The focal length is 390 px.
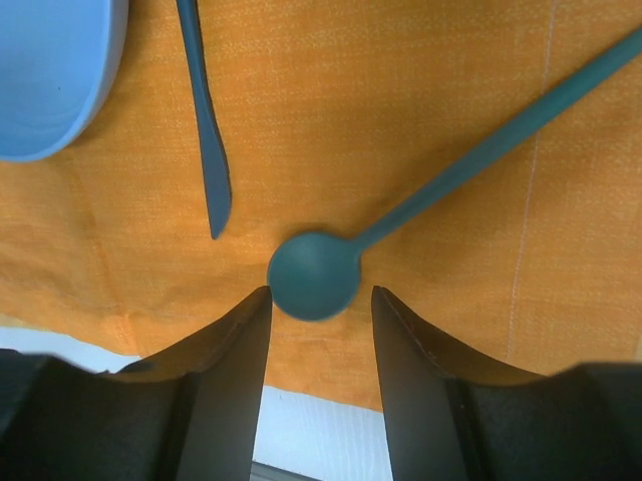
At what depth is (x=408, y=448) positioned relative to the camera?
0.085m

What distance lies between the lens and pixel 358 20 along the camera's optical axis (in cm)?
13.8

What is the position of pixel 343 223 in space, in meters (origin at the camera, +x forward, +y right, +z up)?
(0.174, 0.009, 0.010)

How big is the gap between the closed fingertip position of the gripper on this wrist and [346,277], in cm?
3.1

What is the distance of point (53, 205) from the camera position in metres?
0.248

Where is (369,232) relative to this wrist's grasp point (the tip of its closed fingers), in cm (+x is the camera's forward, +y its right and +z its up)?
(1.9, 2.2, 2.3)

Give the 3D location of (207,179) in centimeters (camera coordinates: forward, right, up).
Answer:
(19.1, -5.6, 3.2)

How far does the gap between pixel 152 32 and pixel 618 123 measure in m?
0.182

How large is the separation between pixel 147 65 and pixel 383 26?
110 mm

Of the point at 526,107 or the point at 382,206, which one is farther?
the point at 382,206

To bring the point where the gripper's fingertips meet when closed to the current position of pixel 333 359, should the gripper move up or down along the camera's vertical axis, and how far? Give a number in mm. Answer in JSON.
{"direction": "down", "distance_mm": 43}

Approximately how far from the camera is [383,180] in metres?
0.158

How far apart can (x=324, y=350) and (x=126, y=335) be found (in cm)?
15.3

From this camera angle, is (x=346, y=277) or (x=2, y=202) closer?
(x=346, y=277)

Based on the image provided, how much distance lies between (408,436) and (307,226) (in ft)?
0.368

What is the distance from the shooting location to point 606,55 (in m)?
0.114

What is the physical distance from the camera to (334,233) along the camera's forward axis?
0.178 meters

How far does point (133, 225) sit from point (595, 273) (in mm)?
225

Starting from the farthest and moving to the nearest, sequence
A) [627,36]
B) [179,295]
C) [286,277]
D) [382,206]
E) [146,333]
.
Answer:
[146,333], [179,295], [286,277], [382,206], [627,36]

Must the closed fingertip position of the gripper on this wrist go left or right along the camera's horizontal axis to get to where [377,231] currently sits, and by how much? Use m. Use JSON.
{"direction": "right", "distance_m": 0.025}

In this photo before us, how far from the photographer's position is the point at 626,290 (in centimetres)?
14.0

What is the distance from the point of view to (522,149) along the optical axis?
13.4 centimetres

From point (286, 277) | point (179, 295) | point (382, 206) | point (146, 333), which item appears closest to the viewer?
point (382, 206)

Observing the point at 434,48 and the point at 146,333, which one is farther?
the point at 146,333

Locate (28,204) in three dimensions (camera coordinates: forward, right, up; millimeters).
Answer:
(260, -197, 28)

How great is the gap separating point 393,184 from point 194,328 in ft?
0.512

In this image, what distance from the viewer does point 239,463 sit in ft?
0.311
